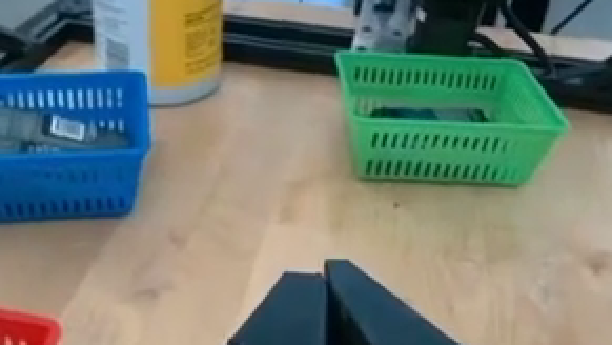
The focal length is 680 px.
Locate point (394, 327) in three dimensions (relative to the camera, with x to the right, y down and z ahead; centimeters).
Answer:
(1.0, 1.8, 8.1)

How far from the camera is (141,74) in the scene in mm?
486

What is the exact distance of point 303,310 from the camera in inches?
3.39

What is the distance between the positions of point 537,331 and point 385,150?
158mm

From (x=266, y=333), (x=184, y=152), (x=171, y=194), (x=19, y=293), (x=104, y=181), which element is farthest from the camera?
(x=184, y=152)

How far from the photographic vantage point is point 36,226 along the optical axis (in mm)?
425

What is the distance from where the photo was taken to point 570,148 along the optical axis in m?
0.56

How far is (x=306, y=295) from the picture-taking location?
0.299 feet

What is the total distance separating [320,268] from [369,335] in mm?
341

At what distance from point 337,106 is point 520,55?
196 mm

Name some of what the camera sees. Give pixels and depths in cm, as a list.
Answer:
- green basket [449, 156]: 49.0 cm
- blue basket [24, 179]: 40.0 cm

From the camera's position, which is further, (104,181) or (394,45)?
(394,45)

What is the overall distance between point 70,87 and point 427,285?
0.930 ft

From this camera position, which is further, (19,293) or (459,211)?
(459,211)

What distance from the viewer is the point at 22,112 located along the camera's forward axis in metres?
0.45

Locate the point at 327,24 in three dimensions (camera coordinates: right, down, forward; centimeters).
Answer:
(2.1, -15.8, 73.1)

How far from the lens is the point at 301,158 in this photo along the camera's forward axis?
51.9 centimetres

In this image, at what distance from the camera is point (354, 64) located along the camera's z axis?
1.831 ft
